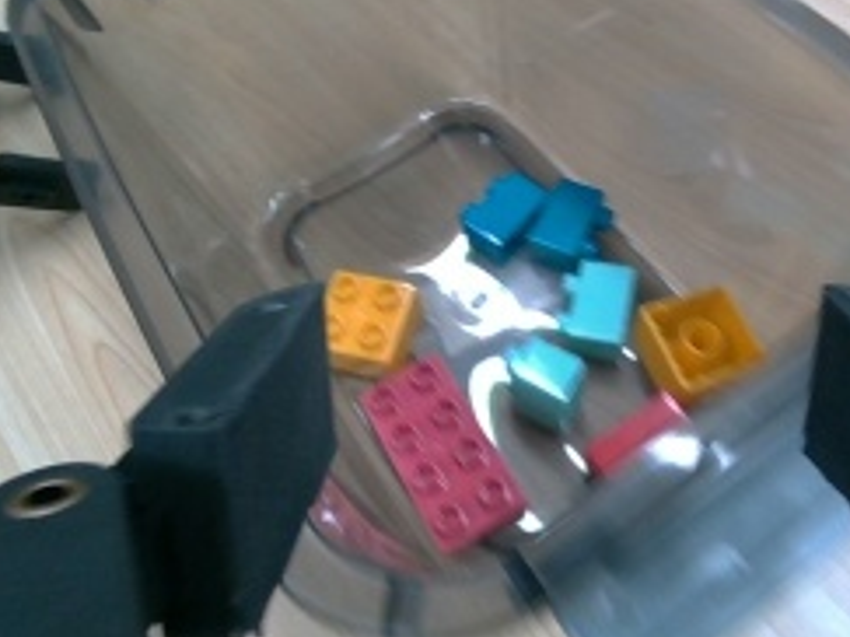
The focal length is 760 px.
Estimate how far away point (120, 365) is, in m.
0.30
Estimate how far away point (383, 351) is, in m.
0.26
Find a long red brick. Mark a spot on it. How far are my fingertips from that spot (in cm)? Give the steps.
Where the fingertips would meet: at (569, 331), depth ≈ 11.2 cm
Long red brick: at (445, 449), depth ≈ 25.1 cm
Forward = object depth − fingertip depth = 25.1 − 11.2 = 13.9 cm
Right of the fingertips ≈ -3.0 cm
Down from the fingertips ≈ 4.7 cm
Straight-line distance = √(forward² + right² + down²) = √(13.9² + (-3.0)² + 4.7²) = 15.0 cm
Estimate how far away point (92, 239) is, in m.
0.33
